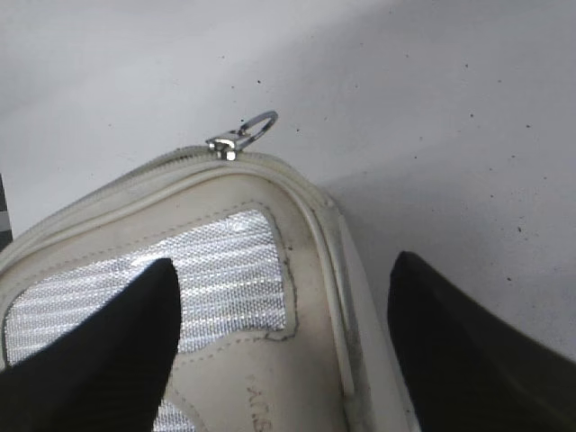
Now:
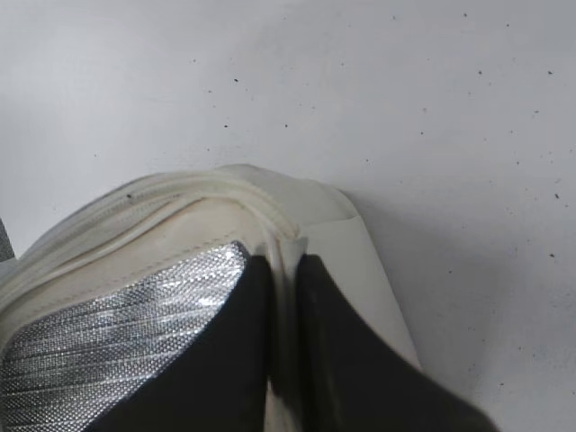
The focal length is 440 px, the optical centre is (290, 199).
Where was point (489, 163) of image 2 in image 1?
[467, 192]
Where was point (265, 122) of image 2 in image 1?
[278, 124]
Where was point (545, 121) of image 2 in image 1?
[518, 165]
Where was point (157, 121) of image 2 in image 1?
[176, 104]
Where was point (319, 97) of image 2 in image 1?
[331, 111]
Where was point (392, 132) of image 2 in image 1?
[390, 152]
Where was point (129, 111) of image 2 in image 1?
[151, 90]
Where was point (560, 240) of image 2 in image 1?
[515, 265]
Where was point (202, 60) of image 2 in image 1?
[230, 59]
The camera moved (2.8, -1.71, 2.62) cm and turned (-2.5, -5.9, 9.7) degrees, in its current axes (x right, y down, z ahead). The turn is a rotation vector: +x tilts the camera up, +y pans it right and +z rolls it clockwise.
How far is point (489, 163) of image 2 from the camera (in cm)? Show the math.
Same point in image 1: (467, 192)
Lens distortion: small
With the camera's turn undone = (467, 192) rotated by (2.5, 5.9, -9.7) degrees = (517, 137)
Shift in x = 517 − 489 = 28 px
Pixels from centre = 517 − 290 = 227 px
Depth = (focal length × move right − pixels from centre × move ahead) ÷ shift = (440 × 2.8 − 227 × 2.62) ÷ 28 = (1232 − 594.74) ÷ 28 = 637.26 ÷ 28 = 22.8 cm
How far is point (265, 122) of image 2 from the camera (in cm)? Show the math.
Same point in image 1: (278, 124)
Lens distortion: small
With the camera's turn undone = (278, 124) rotated by (2.5, 5.9, -9.7) degrees = (309, 103)
Shift in x = 309 − 265 = 44 px
Pixels from centre = 309 − 290 = 19 px
Depth = (focal length × move right − pixels from centre × move ahead) ÷ shift = (440 × 2.8 − 19 × 2.62) ÷ 44 = (1232 − 49.78) ÷ 44 = 1182.22 ÷ 44 = 26.9 cm
